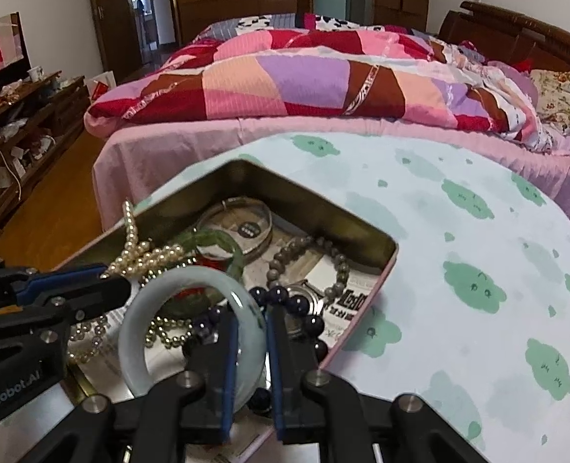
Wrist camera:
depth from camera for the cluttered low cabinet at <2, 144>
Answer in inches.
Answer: 39 inches.
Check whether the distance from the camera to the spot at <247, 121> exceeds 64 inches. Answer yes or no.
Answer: no
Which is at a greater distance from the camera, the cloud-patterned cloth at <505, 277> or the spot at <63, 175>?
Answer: I think the spot at <63, 175>.
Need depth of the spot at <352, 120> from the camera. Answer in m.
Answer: Depth: 0.77 metres.
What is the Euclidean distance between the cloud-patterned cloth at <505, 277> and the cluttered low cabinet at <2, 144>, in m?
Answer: Around 1.88 metres, point to point.
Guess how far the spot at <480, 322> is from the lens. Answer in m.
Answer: Looks like 0.19 metres.
